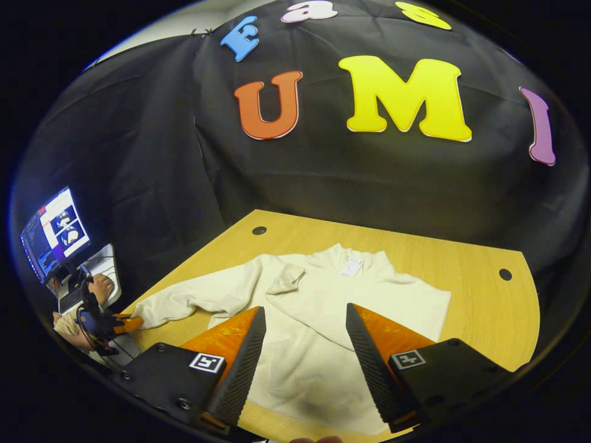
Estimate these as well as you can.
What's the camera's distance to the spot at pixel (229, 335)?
9.6 cm

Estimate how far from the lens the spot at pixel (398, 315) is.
32.2 cm

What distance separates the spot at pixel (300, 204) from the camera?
78.8 cm

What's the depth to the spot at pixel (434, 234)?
54.9 cm

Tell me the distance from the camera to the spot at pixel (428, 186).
48.8 cm

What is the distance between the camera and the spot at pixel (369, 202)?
63.0 cm

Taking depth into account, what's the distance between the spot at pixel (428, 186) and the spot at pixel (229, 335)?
62.1 cm

